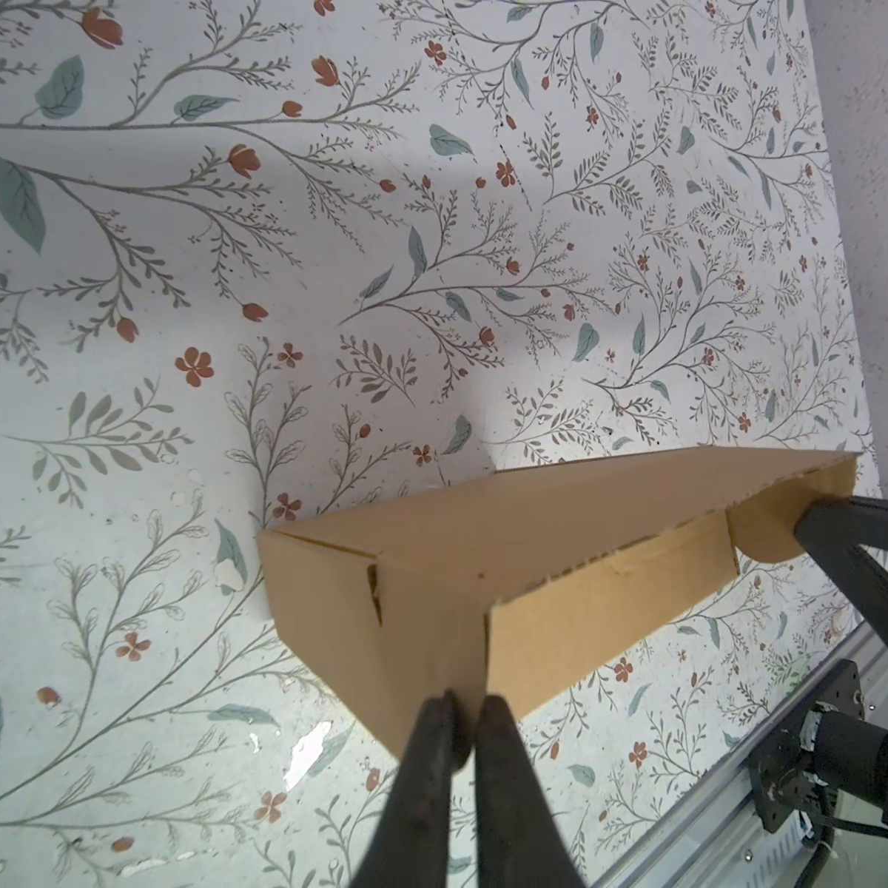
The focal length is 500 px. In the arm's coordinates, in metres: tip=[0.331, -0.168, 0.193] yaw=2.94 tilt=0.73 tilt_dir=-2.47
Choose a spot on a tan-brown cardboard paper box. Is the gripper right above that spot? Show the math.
Tan-brown cardboard paper box: at (409, 596)
Going straight down, the gripper lands at: (413, 671)
Gap right in the image ≈ -0.005 m
Gap up in the image ≈ 0.019 m
Image right, in the arm's axes = (cos(yaw), sin(yaw)) = (cos(2.94), sin(2.94)) = (-0.980, 0.200)
Image up, in the arm's axes = (-sin(yaw), cos(yaw)) = (-0.200, -0.980)
Move = gap right · image right + gap up · image up = -0.005 · (-0.980, 0.200) + 0.019 · (-0.200, -0.980) = (0.001, -0.020) m
New position = tip + move = (0.331, -0.168) + (0.001, -0.020) = (0.332, -0.188) m
Length of the move = √(0.001² + (-0.020)²) = 0.02002 m
Lined up (within 0.02 m)? 0.02002 ≥ 0.02, so no
